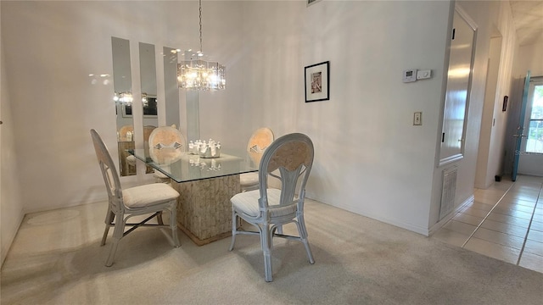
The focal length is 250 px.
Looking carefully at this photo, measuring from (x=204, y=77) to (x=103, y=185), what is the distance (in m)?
2.05

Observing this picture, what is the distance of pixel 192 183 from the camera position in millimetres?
2307

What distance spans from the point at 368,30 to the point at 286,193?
6.90 feet

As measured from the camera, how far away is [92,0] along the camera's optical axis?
3092mm

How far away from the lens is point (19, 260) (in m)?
1.92

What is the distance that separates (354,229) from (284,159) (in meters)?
1.37

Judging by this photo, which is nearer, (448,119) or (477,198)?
(448,119)

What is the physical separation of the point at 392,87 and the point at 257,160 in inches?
62.4

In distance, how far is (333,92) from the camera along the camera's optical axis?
3107mm

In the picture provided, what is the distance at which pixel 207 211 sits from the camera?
2.26 m

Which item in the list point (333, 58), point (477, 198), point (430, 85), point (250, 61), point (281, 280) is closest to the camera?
point (281, 280)

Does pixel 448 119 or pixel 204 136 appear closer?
pixel 448 119

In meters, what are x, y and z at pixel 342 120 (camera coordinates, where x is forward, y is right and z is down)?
(3.06, 0.88, -0.39)

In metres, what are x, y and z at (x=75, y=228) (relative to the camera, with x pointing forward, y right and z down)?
(2.50, -1.98, 0.77)

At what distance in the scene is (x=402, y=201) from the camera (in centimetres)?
256

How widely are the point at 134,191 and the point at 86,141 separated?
1.70 metres

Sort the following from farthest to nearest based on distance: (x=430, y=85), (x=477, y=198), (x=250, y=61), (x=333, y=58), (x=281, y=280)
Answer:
(x=250, y=61) > (x=477, y=198) > (x=333, y=58) > (x=430, y=85) > (x=281, y=280)

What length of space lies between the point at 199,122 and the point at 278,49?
5.71ft

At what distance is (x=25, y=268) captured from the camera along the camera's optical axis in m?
1.82

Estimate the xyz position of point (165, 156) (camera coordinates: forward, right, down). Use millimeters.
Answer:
(2729, -1176, 42)

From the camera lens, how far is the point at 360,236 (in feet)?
7.78

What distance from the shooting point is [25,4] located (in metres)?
2.72

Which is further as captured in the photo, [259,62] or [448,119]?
[259,62]
